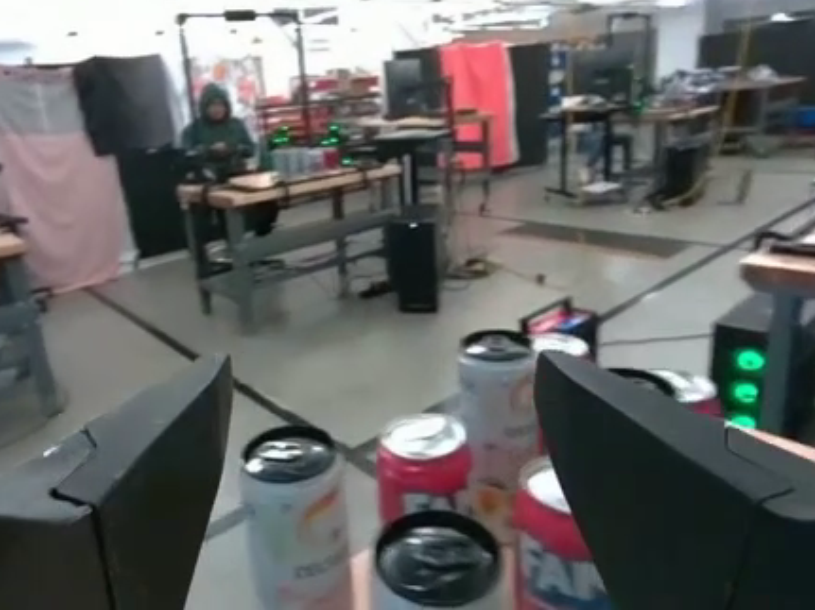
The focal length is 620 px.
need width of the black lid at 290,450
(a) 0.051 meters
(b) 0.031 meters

(a) 0.051 meters

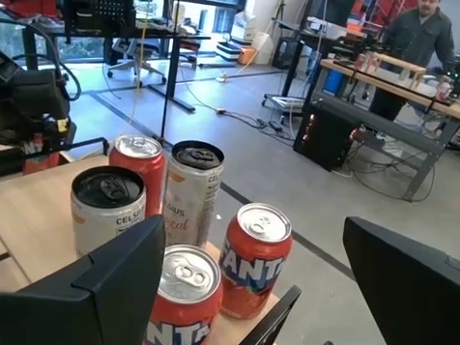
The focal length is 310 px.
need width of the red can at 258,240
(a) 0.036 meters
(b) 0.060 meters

(b) 0.060 meters

